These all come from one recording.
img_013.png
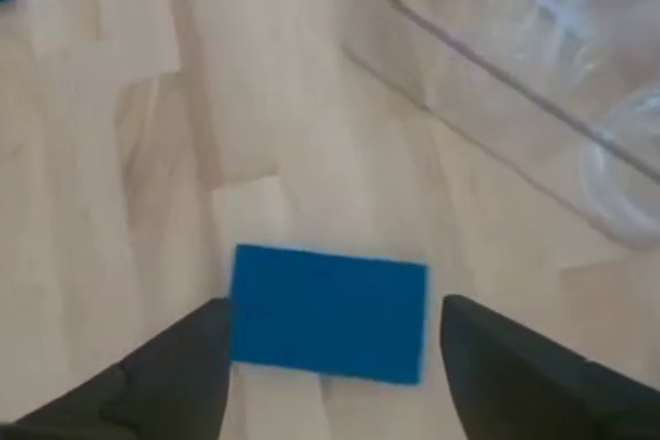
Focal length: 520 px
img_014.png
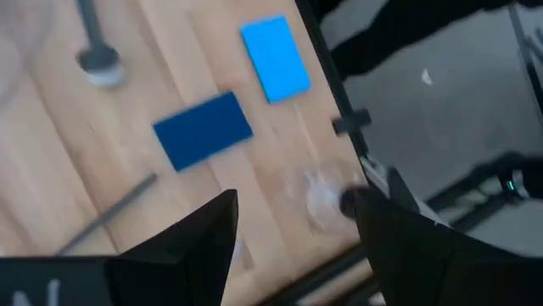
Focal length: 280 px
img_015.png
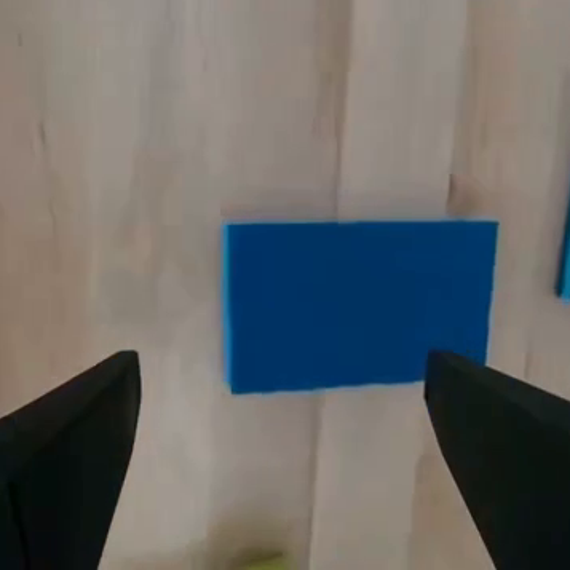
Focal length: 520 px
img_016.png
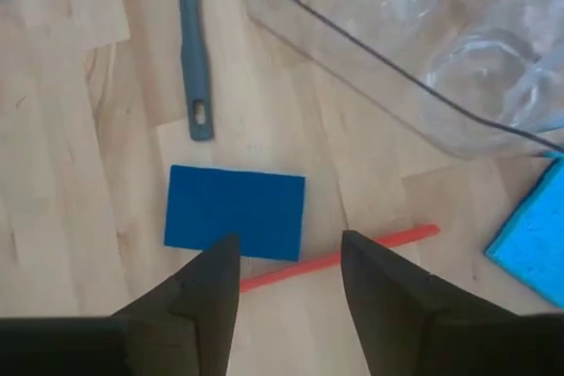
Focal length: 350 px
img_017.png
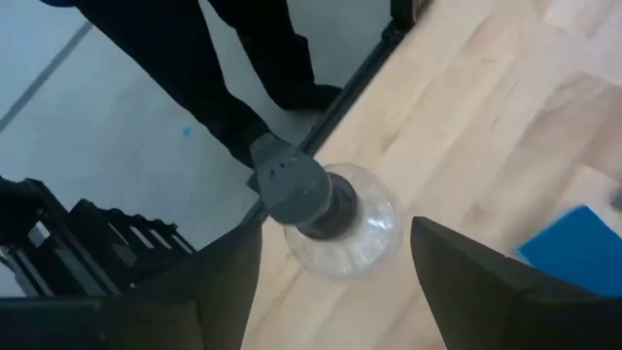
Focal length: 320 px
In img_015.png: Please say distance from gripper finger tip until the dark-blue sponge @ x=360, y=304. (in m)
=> 0.096 m.
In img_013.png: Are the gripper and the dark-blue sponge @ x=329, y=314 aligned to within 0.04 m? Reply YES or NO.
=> NO.
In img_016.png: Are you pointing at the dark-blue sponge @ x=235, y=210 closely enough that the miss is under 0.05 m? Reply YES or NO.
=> NO.
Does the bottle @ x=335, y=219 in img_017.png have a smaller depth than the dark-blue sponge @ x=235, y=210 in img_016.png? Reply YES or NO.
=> YES.
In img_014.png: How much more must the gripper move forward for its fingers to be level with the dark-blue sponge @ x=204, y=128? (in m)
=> 0.228 m.
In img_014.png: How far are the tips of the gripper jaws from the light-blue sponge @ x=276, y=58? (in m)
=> 0.291 m.
